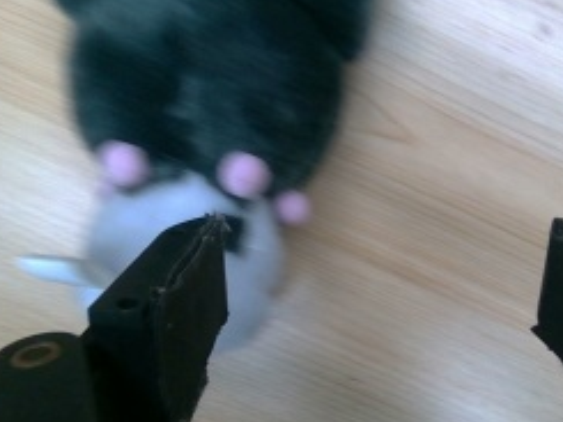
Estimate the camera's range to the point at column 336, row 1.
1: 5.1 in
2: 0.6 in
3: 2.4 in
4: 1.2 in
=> 1
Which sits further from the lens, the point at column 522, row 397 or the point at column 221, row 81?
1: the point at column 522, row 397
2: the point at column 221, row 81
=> 1
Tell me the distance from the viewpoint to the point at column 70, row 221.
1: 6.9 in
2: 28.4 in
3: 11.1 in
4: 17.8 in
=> 1
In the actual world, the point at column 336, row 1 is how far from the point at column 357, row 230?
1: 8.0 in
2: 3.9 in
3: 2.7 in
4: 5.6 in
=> 3
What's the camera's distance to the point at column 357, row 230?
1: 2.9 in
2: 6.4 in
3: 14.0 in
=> 2
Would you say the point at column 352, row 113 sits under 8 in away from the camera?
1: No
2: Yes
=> 2
